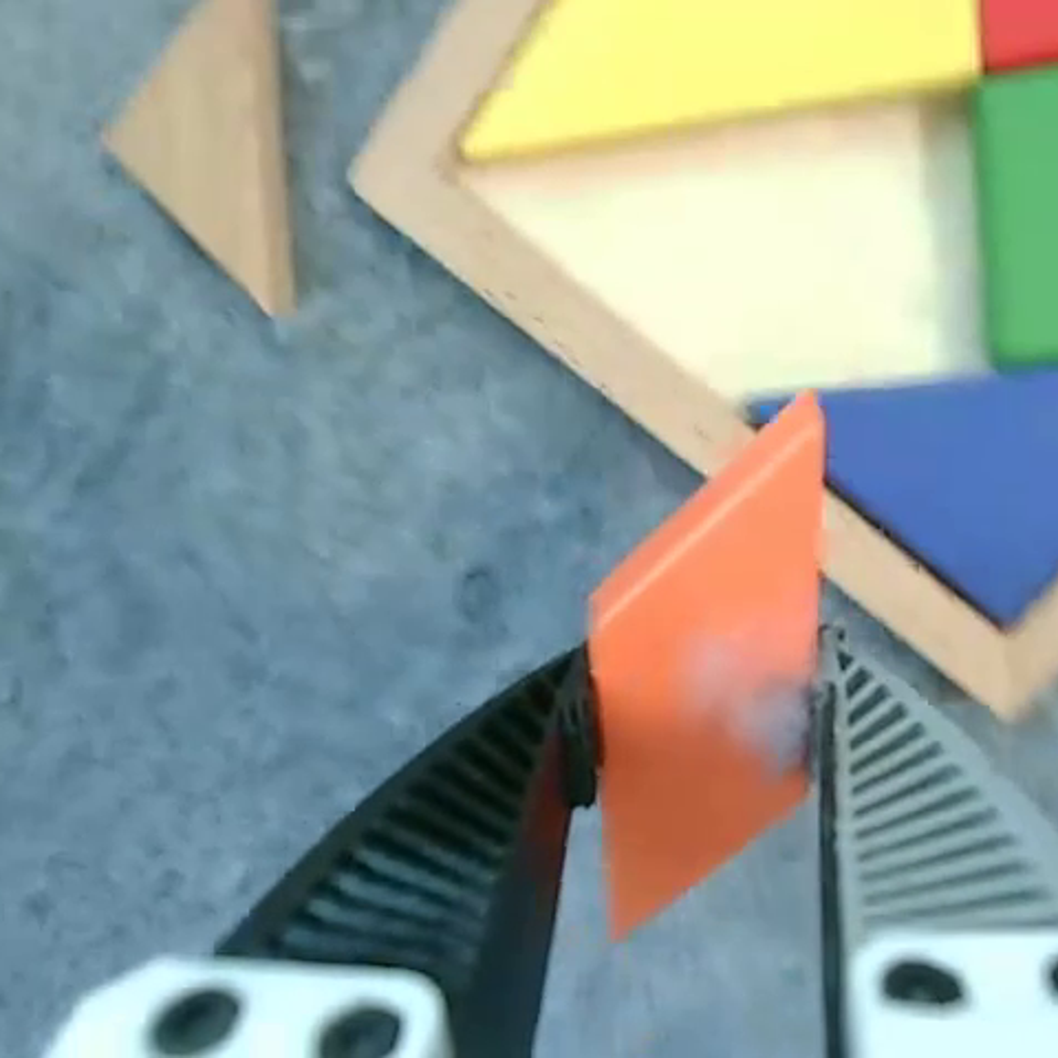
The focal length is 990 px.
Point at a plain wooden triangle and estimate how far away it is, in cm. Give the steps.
Position in the image: (208, 146)
Edges: (121, 166), (284, 156)
Size in pixels = √((284 - 121)² + (166 - 156)²) = 163 px
Physical size ≈ 2.5 cm
Distance = focal length × physical size / size in pixels = 990 × 2.5 / 163 = 15.2 cm
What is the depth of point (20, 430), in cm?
16.8
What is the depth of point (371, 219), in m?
0.151
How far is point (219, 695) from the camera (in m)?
0.173
